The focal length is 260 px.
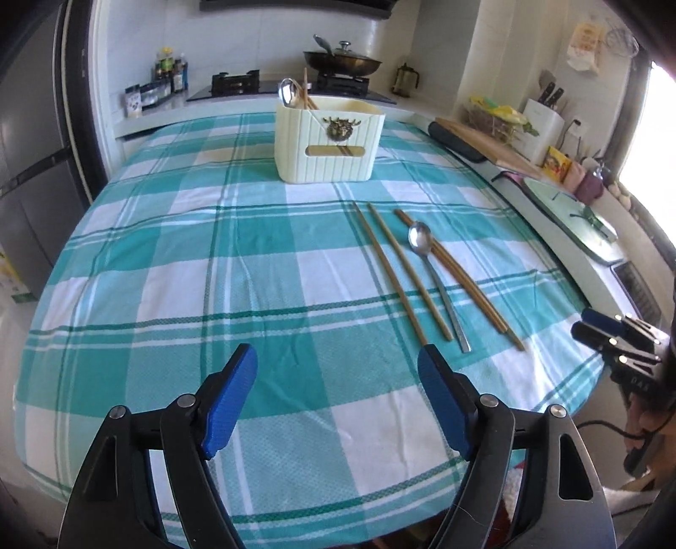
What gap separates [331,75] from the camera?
0.804 meters

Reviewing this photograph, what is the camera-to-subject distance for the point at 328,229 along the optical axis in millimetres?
330

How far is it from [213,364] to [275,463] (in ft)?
0.314

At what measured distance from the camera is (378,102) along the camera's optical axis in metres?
0.763

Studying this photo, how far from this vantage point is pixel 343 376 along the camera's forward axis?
8.04 inches

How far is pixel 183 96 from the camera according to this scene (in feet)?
2.306

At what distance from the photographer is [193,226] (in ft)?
0.986

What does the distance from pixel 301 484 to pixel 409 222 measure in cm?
34.2

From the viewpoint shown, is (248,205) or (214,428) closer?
(214,428)

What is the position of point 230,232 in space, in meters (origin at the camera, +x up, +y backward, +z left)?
(0.058, -0.302, 0.130)

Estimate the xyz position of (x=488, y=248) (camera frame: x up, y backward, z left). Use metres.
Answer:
(0.050, -0.363, -0.243)

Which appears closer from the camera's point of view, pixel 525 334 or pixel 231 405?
pixel 231 405

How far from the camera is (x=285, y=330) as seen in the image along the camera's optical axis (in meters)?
0.227

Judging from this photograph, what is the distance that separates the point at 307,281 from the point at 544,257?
0.436 metres

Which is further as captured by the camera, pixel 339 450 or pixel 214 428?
pixel 339 450

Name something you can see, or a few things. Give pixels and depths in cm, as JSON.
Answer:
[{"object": "cream utensil holder", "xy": [328, 142], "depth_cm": 35.5}, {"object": "metal spoon", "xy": [435, 275], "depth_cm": 29.9}]

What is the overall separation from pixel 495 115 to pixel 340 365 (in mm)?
1040

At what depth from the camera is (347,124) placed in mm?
337
